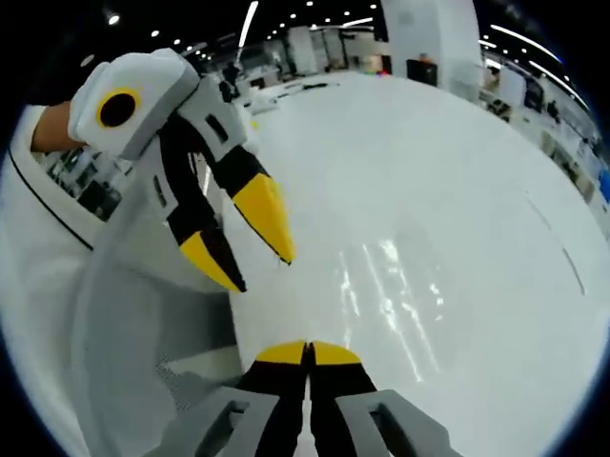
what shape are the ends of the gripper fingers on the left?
they taper to a point, like wedges.
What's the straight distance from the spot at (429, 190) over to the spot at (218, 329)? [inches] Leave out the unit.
14.4
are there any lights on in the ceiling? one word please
yes
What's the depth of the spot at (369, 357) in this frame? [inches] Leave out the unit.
6.6
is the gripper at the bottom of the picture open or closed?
it's closed, with its two yellow tips together.
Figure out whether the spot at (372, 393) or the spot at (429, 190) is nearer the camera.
spot at (372, 393)
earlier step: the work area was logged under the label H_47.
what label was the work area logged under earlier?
H_47
